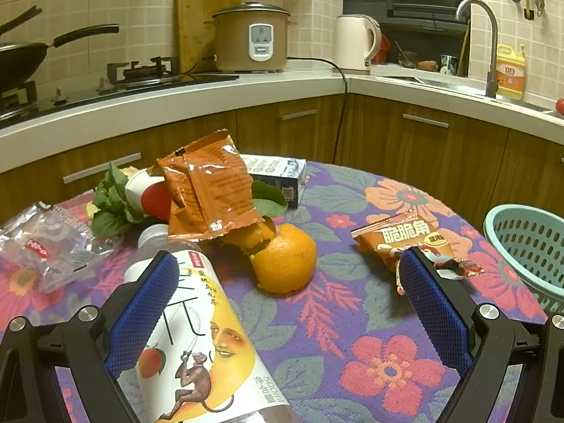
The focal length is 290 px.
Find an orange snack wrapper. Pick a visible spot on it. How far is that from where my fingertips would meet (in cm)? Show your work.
Where the fingertips would meet: at (289, 248), depth ≈ 13.1 cm
Orange snack wrapper: at (207, 179), depth ≈ 22.9 cm
Ahead = object depth − fingertip depth = 22.9 − 13.1 = 9.8 cm
Right of the fingertips ≈ -6.7 cm
Down from the fingertips ≈ -3.0 cm
Total distance = √(ahead² + right² + down²) = √(9.8² + (-6.7)² + (-3.0)²) = 12.2 cm
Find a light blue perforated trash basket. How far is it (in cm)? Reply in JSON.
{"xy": [528, 236], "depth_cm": 42.7}
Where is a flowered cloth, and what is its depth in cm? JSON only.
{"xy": [345, 346], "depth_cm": 16.6}
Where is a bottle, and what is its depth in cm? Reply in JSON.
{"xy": [207, 331], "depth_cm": 11.4}
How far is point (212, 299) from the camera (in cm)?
13.5
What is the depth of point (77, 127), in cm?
33.7
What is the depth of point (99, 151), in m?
0.384
